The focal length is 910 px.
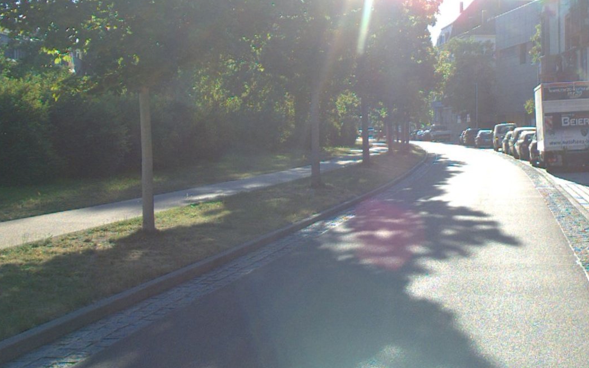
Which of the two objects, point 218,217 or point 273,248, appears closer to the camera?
point 273,248

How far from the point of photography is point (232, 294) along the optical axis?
9007 millimetres

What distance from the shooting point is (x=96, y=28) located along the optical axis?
36.2ft

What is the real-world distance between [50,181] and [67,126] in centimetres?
183

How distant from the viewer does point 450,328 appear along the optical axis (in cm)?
691

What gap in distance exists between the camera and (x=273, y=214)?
16626mm

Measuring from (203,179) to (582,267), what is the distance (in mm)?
18628

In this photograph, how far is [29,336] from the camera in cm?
696

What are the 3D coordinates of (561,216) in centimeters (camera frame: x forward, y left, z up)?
(1579, -474, -57)

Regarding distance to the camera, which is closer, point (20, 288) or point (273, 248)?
point (20, 288)

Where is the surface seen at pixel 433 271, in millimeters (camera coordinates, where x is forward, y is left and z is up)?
(9760, -1502, -908)

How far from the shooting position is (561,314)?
7381 millimetres

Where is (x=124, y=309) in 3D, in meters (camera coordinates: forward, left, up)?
(8.46, 1.51, -1.07)

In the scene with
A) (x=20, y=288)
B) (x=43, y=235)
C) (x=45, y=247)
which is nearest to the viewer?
(x=20, y=288)

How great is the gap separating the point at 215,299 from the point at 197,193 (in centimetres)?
1318

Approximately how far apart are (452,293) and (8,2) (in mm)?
6588

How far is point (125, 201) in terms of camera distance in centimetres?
1957

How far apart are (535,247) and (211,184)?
14834 millimetres

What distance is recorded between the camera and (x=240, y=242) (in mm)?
12633

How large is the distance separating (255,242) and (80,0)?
3.84 meters

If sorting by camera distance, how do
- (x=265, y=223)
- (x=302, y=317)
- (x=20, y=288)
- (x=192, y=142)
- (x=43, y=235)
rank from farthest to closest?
(x=192, y=142) → (x=265, y=223) → (x=43, y=235) → (x=20, y=288) → (x=302, y=317)

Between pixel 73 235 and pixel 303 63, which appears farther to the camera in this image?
pixel 303 63

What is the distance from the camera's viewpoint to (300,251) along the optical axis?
1227cm
